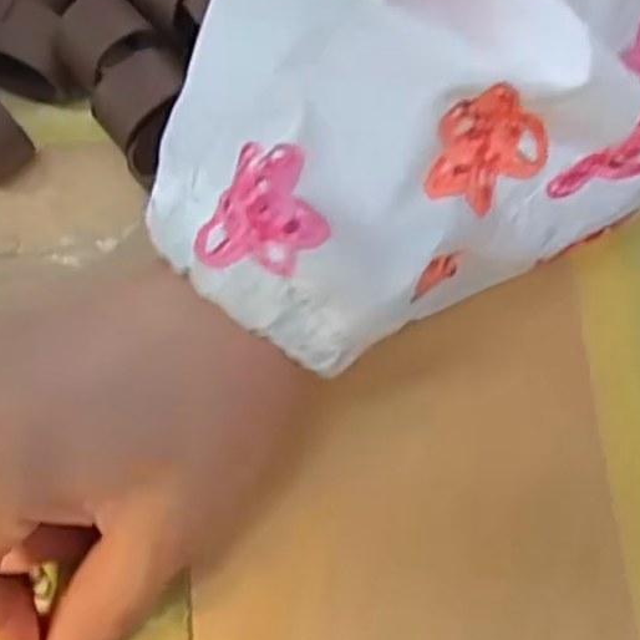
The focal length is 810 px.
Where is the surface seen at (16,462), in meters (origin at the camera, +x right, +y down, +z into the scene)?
(-0.059, 0.028, 0.161)

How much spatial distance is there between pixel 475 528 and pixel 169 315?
93 millimetres

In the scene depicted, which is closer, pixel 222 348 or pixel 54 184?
pixel 222 348

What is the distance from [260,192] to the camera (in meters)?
0.168

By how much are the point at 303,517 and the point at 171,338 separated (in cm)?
6.3

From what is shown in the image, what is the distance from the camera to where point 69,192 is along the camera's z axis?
257mm

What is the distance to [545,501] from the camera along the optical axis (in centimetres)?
20.4

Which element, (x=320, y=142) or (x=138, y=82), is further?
(x=138, y=82)

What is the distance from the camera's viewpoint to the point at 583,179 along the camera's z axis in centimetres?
18.4

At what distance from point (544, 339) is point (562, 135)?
63 millimetres

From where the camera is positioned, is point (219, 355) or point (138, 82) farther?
point (138, 82)

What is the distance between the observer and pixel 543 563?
197mm

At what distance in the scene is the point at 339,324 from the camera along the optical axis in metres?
0.175

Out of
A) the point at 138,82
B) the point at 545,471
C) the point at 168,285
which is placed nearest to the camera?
the point at 168,285

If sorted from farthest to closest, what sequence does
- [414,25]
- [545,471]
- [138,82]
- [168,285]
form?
[138,82]
[545,471]
[168,285]
[414,25]

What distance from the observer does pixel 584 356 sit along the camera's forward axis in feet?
0.715

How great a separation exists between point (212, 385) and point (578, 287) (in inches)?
4.25

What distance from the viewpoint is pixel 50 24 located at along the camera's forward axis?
24.8 cm

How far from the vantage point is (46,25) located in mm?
248

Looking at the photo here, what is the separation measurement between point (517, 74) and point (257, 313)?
7.0 cm

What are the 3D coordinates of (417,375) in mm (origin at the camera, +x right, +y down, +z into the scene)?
(26, 15, 217)

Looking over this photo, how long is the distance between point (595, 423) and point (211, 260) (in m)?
0.111

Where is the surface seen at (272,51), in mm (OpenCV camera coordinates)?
(-9, -53, 170)
